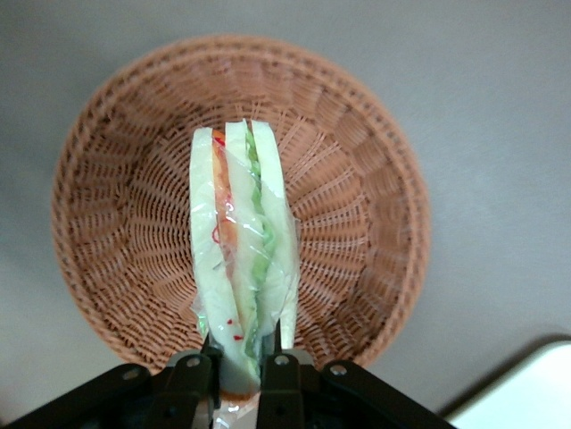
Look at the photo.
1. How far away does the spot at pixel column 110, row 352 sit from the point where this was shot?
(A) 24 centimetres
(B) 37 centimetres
(B) 37 centimetres
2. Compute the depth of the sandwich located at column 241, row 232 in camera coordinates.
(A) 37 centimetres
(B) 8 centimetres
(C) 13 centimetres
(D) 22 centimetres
(C) 13 centimetres
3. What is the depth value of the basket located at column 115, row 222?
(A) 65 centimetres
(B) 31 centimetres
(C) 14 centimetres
(B) 31 centimetres
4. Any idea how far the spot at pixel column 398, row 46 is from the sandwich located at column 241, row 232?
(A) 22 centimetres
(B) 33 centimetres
(A) 22 centimetres
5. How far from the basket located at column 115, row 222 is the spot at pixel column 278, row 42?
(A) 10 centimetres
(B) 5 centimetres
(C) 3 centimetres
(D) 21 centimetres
(D) 21 centimetres
